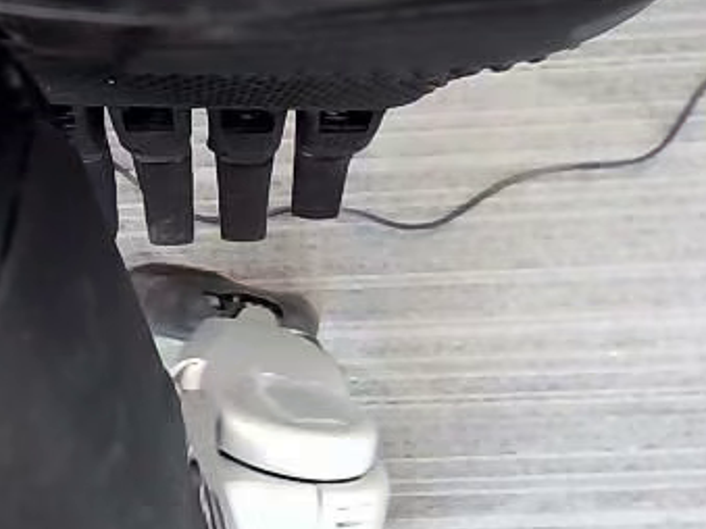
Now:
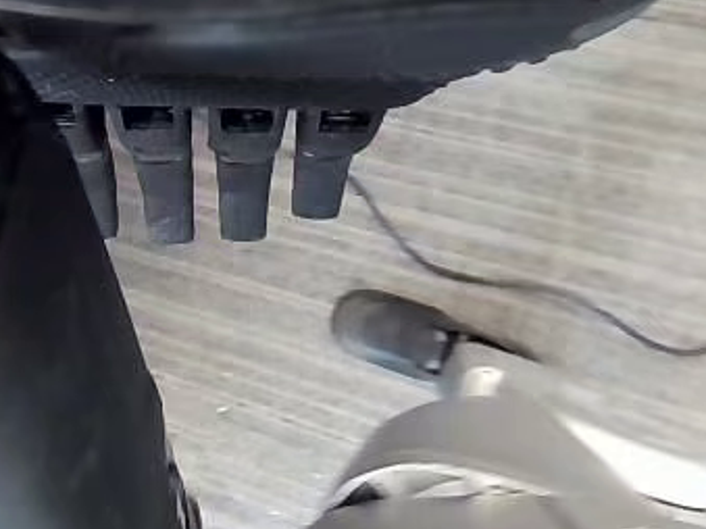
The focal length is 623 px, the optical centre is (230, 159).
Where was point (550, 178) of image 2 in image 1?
hidden
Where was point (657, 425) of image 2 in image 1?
[433, 294]
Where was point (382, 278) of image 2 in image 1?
[167, 244]
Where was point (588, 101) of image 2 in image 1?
hidden
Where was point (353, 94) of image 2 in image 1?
on the gripper
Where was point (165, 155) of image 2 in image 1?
on the gripper
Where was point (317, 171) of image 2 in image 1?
on the gripper
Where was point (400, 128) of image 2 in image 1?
hidden
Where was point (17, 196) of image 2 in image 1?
on the gripper
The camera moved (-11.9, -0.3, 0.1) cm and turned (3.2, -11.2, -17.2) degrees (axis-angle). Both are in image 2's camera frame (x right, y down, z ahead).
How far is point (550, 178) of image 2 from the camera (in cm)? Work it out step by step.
Same point in image 1: hidden, so can't triangulate
Depth by eye ≈ 58.5 cm
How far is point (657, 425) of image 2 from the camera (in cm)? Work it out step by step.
Same point in image 1: (433, 294)
Lens distortion: small
Corrected for the turn = (433, 294) rotated by (-3.2, 11.2, 17.2) degrees = (520, 422)
Shift in x = 520 - 657 = -137 px
Pixels from centre = 520 - 230 = 290 px
Depth = (focal length × move right - pixels from centre × move ahead) / shift = (623 × (-11.9) - 290 × 0.1) / (-137) = (-7413.7 - 29) / (-137) = -7442.7 / (-137) = 54.3 cm
